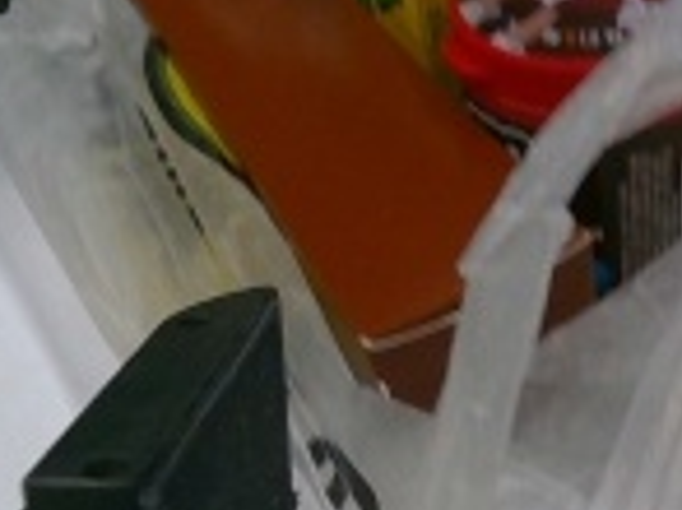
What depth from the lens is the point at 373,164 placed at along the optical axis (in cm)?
20.9

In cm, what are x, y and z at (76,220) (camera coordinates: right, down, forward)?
(-7.2, -0.9, 29.8)

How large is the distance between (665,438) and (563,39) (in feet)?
0.262

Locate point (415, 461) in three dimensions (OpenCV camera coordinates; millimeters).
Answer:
(14, 37, 179)

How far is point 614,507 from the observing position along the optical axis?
16.9 centimetres

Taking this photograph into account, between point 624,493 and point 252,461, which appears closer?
point 252,461

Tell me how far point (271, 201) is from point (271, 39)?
6.0 centimetres

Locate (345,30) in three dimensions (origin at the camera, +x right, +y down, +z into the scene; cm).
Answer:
(0.2, -5.4, 24.8)

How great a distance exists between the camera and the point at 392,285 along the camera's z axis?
183 millimetres

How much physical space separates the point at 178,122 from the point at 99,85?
60mm

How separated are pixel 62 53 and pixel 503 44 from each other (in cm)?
16.5

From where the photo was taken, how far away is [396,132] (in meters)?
0.215

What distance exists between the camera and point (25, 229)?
0.316 m

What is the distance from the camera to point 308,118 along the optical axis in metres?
0.225

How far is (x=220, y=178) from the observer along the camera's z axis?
23.4 centimetres

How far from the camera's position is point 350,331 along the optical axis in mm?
181

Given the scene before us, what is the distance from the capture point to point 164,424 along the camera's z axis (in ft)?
0.248

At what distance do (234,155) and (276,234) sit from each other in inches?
1.06

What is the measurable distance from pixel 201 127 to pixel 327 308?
0.071 m
